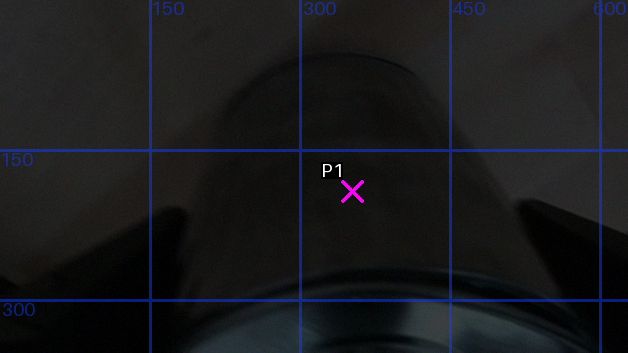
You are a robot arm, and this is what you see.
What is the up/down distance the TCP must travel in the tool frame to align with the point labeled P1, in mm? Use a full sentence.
In the eye-in-hand camera, the up/down gap between the gripper's aim and the point labeled P1 is 19 millimeters up.

